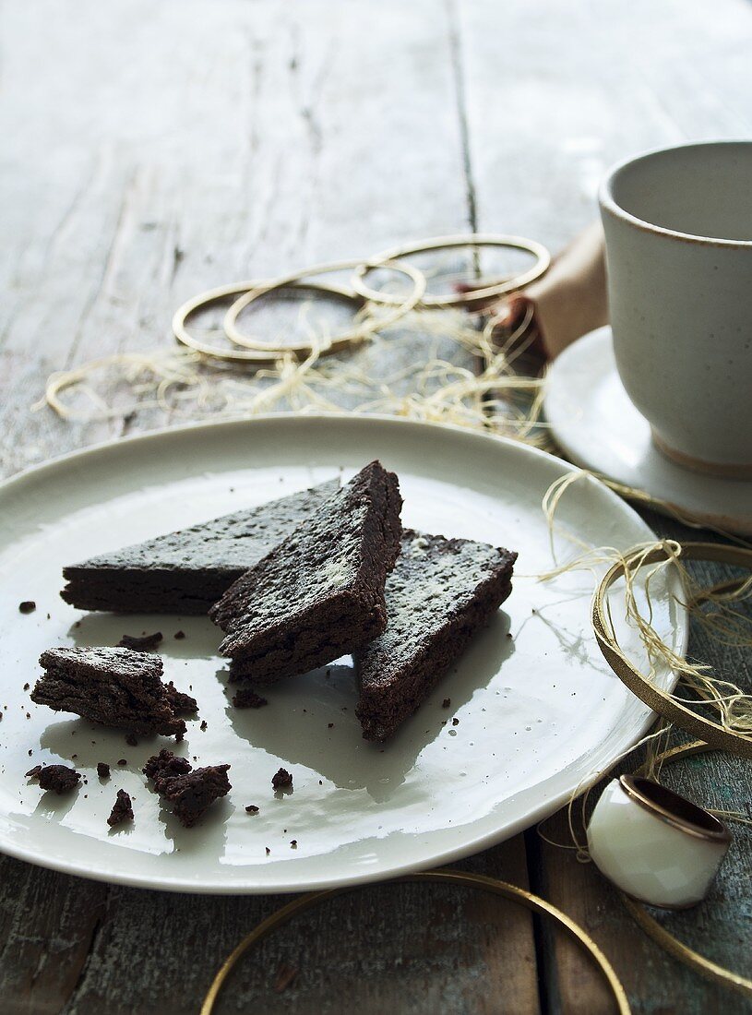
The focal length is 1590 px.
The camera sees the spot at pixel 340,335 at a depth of 537 millimetres.
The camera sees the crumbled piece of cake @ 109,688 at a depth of 354 millimetres.
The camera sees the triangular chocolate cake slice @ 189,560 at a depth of 395 millimetres.
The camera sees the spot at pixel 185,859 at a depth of 320 millimetres.
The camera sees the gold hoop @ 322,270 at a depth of 567 millimetres.
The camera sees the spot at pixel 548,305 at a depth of 504 millimetres.
